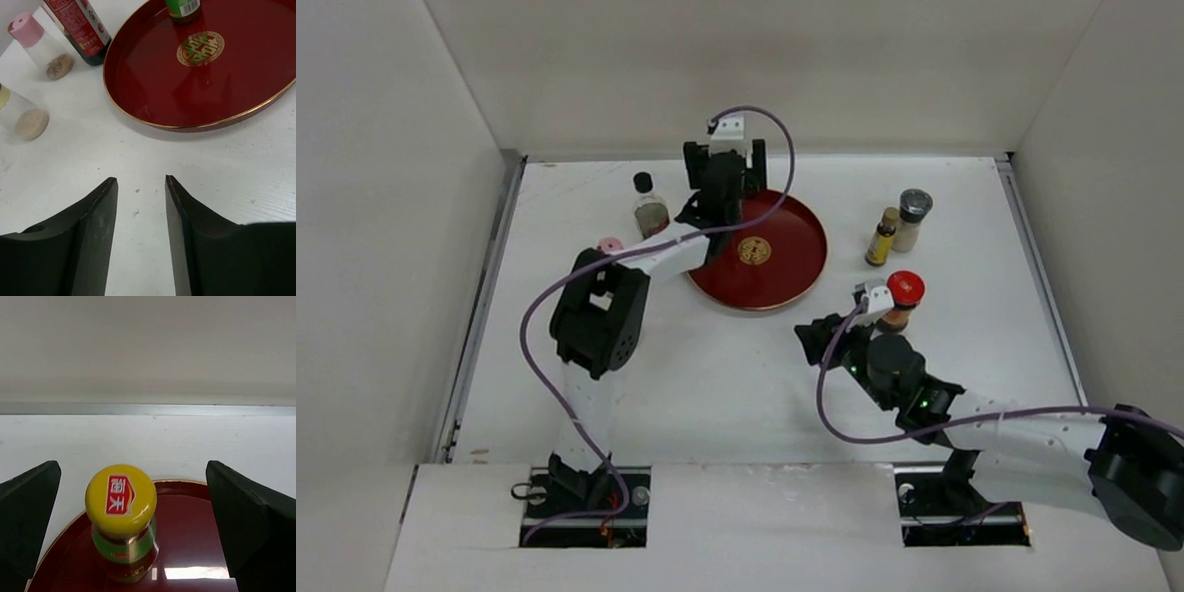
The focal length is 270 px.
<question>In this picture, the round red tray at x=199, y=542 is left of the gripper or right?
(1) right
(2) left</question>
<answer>1</answer>
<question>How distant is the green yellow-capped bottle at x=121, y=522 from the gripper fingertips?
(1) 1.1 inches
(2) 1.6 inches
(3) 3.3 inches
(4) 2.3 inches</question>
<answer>2</answer>
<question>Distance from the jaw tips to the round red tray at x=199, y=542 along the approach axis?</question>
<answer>0.5 inches.</answer>
